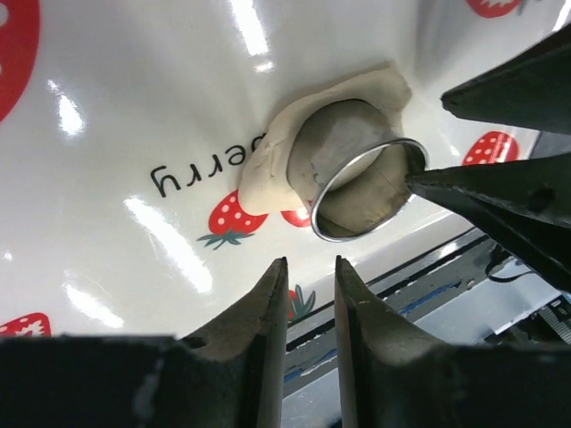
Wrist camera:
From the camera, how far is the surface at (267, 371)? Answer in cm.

About 7.5 centimeters.

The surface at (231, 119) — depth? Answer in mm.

About 157 millimeters.

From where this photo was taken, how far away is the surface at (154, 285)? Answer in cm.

Maybe 20.8 centimeters.

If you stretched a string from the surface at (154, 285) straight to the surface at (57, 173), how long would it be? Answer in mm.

Best guess: 85 millimeters.

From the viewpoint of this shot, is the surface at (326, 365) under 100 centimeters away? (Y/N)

Y

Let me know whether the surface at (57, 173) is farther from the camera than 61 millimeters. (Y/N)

Y

